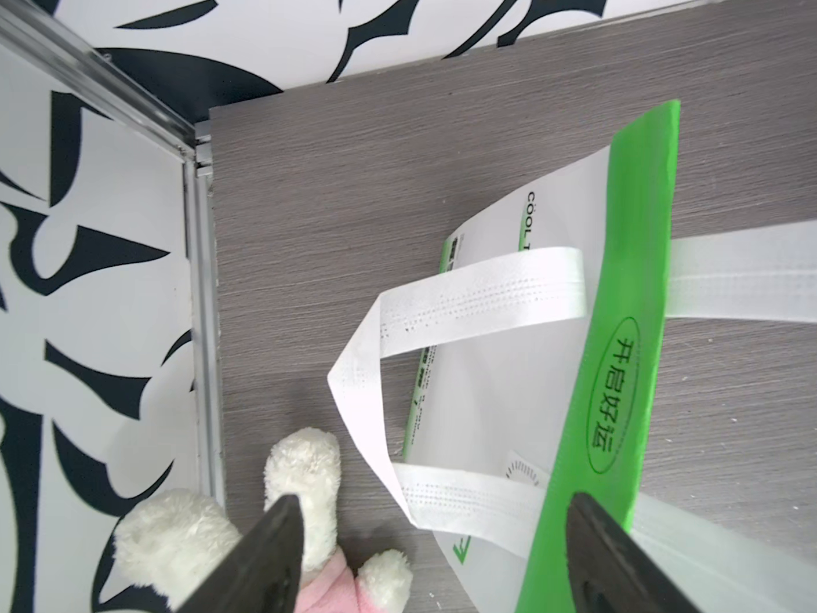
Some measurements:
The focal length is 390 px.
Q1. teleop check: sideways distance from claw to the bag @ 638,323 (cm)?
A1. Roughly 7 cm to the right for the bag @ 638,323.

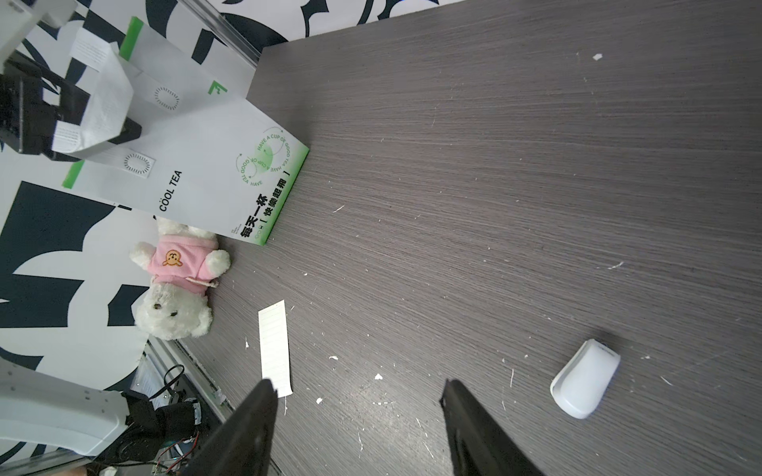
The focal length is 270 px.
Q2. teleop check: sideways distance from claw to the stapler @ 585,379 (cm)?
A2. Roughly 17 cm to the right for the stapler @ 585,379.

